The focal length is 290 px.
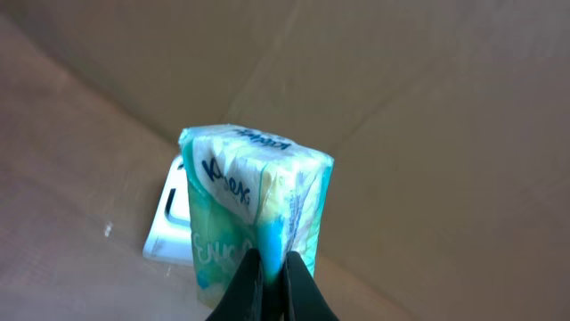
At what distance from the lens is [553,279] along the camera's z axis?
375mm

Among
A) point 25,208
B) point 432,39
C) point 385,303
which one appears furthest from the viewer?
point 385,303

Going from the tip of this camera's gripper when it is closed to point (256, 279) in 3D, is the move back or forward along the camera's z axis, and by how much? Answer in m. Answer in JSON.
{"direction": "back", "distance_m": 0.020}

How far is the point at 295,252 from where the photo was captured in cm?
8.9

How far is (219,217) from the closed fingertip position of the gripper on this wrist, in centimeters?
2.7

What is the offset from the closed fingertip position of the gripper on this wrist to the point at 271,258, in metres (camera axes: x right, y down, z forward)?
(-0.003, -0.006, -0.012)

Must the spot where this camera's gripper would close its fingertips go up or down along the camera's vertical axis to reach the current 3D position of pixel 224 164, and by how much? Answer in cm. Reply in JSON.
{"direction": "up", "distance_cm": 3.3}

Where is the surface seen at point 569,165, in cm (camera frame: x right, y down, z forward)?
(28.9, 0.6, 28.9)

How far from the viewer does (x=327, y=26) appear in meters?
0.293

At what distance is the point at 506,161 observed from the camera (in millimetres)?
308

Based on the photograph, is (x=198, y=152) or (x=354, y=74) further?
(x=354, y=74)

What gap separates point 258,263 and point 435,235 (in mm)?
402

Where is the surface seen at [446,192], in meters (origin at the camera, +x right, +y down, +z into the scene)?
(0.205, 0.041, 0.359)

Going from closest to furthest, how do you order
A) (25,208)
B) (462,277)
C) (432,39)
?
(432,39) → (25,208) → (462,277)

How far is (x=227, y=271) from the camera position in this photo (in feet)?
0.349

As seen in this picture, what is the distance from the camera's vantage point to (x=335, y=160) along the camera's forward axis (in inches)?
15.62

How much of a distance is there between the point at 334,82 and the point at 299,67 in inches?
1.72

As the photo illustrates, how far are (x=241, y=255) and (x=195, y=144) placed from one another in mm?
41

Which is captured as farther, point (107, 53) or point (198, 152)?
point (107, 53)

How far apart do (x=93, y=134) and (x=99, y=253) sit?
7.16 inches

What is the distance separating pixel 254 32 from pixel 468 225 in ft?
1.189

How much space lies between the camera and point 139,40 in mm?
401

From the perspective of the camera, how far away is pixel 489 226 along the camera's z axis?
1.192 feet

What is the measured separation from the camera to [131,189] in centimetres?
41.3

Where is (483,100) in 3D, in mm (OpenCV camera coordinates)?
(197, -58, 281)

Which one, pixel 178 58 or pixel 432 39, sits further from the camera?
pixel 178 58

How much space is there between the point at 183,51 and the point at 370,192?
319mm
